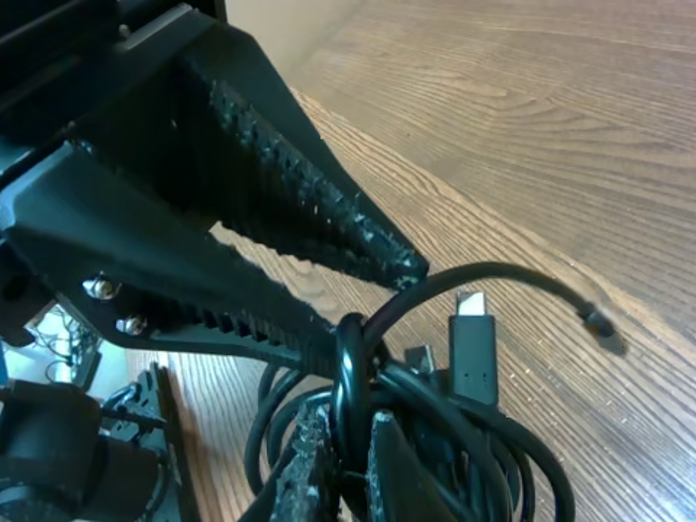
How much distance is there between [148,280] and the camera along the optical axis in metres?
0.10

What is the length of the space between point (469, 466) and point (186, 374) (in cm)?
47.4

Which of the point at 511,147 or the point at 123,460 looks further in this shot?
the point at 511,147

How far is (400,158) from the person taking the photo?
53.2cm

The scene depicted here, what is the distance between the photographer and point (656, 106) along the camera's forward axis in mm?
378

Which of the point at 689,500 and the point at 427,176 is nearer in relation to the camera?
the point at 689,500

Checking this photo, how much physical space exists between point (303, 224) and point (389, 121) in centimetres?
49.0

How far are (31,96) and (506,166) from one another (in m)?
0.40

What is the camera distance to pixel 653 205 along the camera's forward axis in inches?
13.12

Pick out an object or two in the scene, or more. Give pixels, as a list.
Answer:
- cables (512, 276)

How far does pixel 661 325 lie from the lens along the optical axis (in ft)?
0.94

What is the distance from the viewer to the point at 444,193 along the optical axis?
0.46 metres

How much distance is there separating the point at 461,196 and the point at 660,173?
0.532ft

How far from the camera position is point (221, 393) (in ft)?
1.57

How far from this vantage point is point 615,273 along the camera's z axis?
0.32 meters

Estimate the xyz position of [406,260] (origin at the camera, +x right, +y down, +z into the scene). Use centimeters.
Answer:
(1.5, 0.0, 11.6)

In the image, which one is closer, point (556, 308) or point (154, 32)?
point (154, 32)

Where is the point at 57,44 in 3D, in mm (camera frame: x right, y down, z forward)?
(-65, -49, 106)
